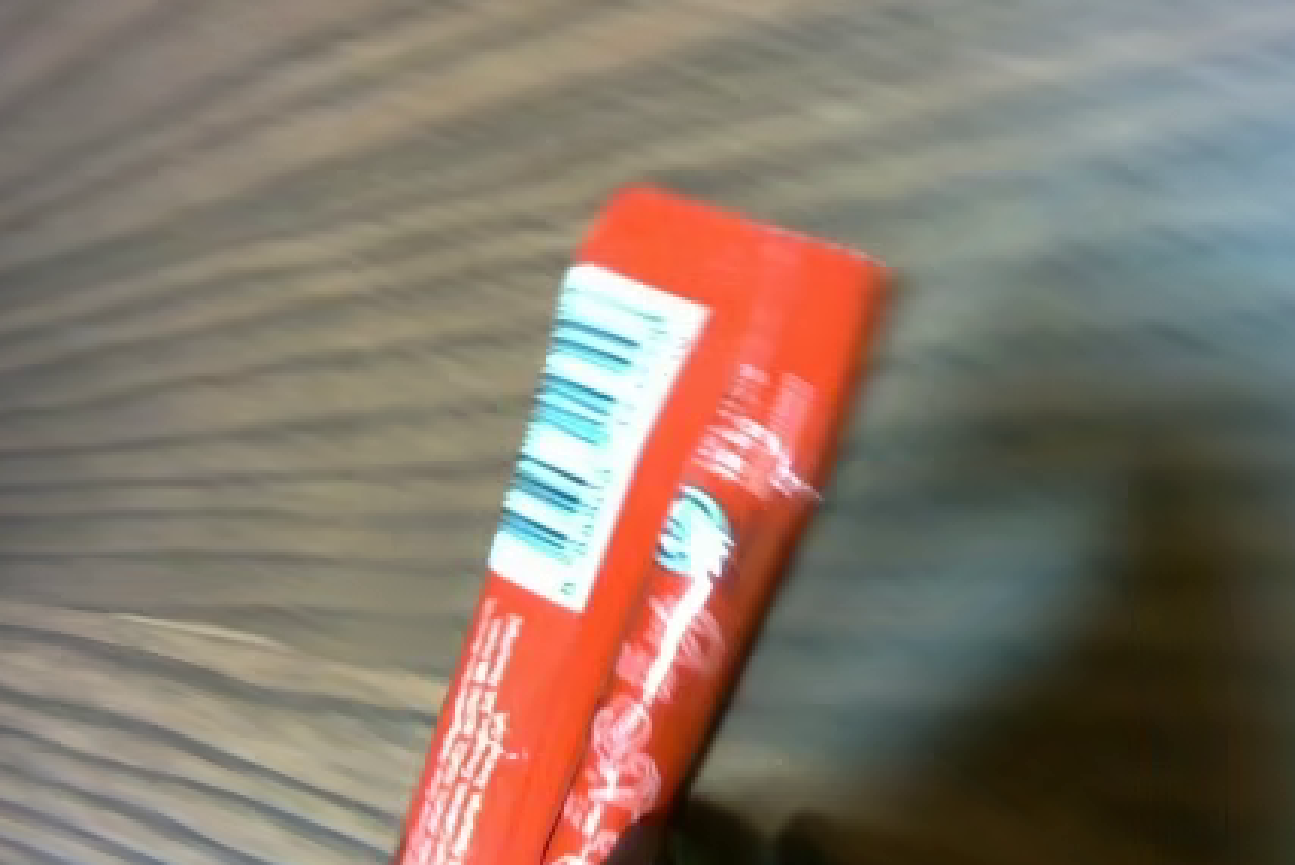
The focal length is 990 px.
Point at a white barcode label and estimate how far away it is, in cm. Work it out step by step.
Pixel: (629, 326)
Edges: (516, 581), (642, 282)
Size in the image = √((642 - 516)² + (581 - 282)²) = 324 px
True size ≈ 3.4 cm
Distance from the camera = focal length · true size / size in the image = 990 · 3.4 / 324 = 10.4 cm
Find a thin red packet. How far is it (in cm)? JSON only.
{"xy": [717, 308], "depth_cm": 9.9}
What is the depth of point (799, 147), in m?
0.10
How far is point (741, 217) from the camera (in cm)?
10.3
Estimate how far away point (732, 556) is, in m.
0.10
